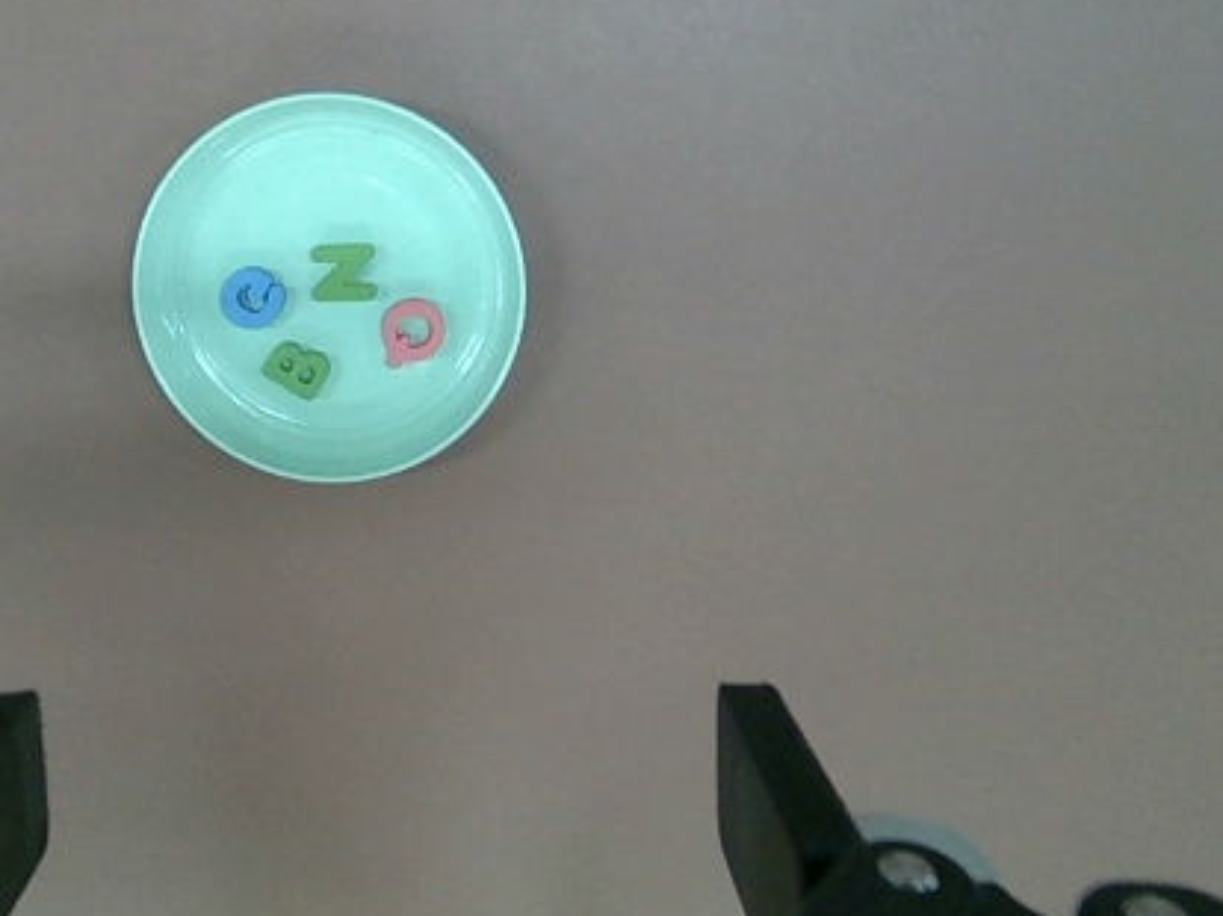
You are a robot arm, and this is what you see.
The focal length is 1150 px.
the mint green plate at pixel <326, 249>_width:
7.8 inches
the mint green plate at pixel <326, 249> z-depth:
23.3 inches
